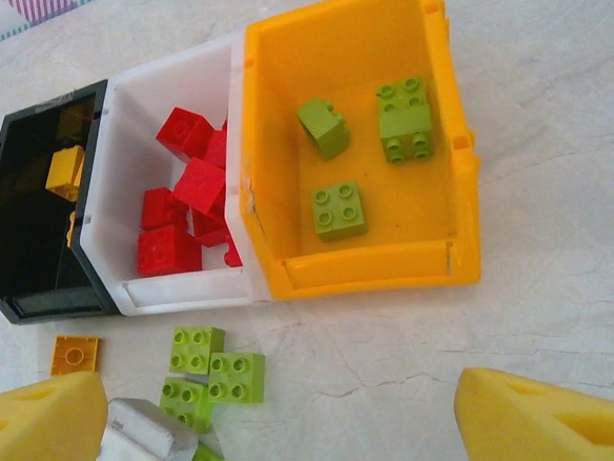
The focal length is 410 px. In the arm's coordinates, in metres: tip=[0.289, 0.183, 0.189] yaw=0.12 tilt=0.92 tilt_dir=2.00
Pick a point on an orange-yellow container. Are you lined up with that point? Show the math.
Orange-yellow container: at (334, 49)
Going straight down, the gripper lands at: (391, 402)
Error right in the picture ≈ -0.003 m
Error up in the picture ≈ 0.223 m
Picture right, in the arm's axes = (cos(yaw), sin(yaw)) = (cos(0.12), sin(0.12)) = (0.993, 0.120)
Picture up, in the arm's axes = (-sin(yaw), cos(yaw)) = (-0.120, 0.993)
Move = error right × picture right + error up × picture up = -0.003 × (0.993, 0.120) + 0.223 × (-0.120, 0.993) = (-0.030, 0.221) m
Goal = tip + move = (0.289, 0.183) + (-0.030, 0.221) = (0.259, 0.404) m
Length of the move = √((-0.030)² + 0.221²) = 0.223 m
Lined up (within 0.02 m)? 0.223 ≥ 0.02, so no
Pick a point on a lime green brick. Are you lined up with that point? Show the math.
Lime green brick: at (195, 344)
Going straight down, the gripper lands at: (391, 402)
Error right in the picture ≈ -0.125 m
Error up in the picture ≈ 0.039 m
Picture right, in the arm's axes = (cos(yaw), sin(yaw)) = (cos(0.12), sin(0.12)) = (0.993, 0.120)
Picture up, in the arm's axes = (-sin(yaw), cos(yaw)) = (-0.120, 0.993)
Move = error right × picture right + error up × picture up = -0.125 × (0.993, 0.120) + 0.039 × (-0.120, 0.993) = (-0.129, 0.024) m
Goal = tip + move = (0.289, 0.183) + (-0.129, 0.024) = (0.160, 0.207) m
Length of the move = √((-0.129)² + 0.024²) = 0.131 m
Lined up (within 0.02 m)? 0.131 ≥ 0.02, so no
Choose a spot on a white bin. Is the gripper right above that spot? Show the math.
White bin: at (199, 79)
Going straight down, the gripper lands at: (391, 402)
Error right in the picture ≈ -0.106 m
Error up in the picture ≈ 0.227 m
Picture right, in the arm's axes = (cos(yaw), sin(yaw)) = (cos(0.12), sin(0.12)) = (0.993, 0.120)
Picture up, in the arm's axes = (-sin(yaw), cos(yaw)) = (-0.120, 0.993)
Move = error right × picture right + error up × picture up = -0.106 × (0.993, 0.120) + 0.227 × (-0.120, 0.993) = (-0.132, 0.213) m
Goal = tip + move = (0.289, 0.183) + (-0.132, 0.213) = (0.157, 0.396) m
Length of the move = √((-0.132)² + 0.213²) = 0.251 m
Lined up (within 0.02 m)? 0.251 ≥ 0.02, so no
